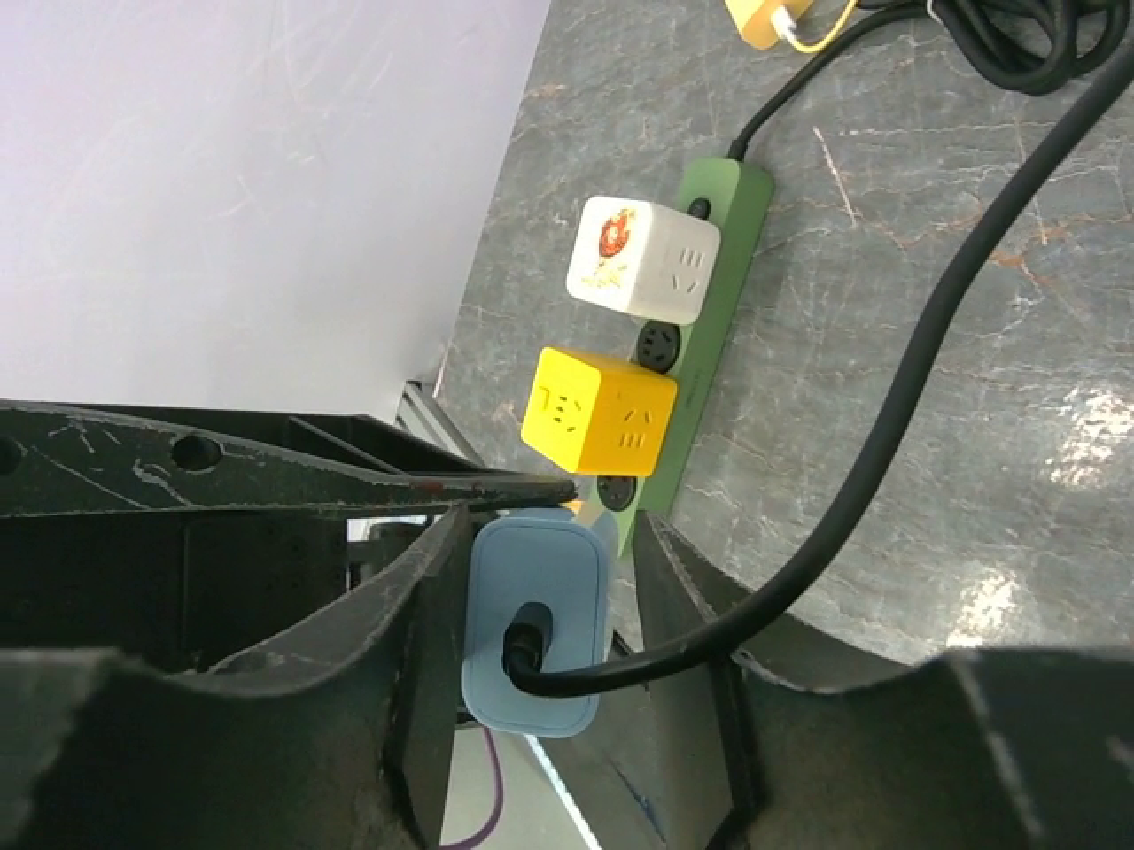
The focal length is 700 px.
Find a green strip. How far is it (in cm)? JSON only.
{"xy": [737, 190], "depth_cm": 37.8}
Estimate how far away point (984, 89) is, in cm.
30.2
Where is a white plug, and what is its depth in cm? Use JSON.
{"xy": [644, 257], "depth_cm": 34.7}
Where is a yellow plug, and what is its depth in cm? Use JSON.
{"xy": [766, 34], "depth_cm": 38.9}
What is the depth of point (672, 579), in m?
0.10
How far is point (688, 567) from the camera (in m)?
0.11
